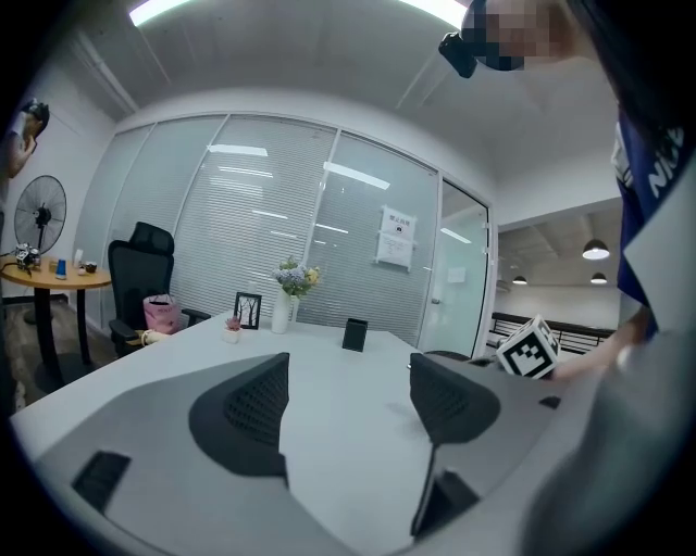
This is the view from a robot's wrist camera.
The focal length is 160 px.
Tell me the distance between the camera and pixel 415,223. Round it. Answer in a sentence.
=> The camera is separated from pixel 415,223 by 1.4 meters.
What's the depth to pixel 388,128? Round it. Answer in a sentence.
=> The distance between the lens and pixel 388,128 is 1.3 meters.
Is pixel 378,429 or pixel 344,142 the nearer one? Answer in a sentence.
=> The nearer to the camera, of pixel 378,429 and pixel 344,142, is pixel 378,429.
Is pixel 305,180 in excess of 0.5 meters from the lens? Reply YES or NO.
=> YES
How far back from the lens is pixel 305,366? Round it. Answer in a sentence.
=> The image puts pixel 305,366 at a depth of 0.4 meters.
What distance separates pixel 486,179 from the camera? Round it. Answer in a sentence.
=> The depth of pixel 486,179 is 1.7 meters.
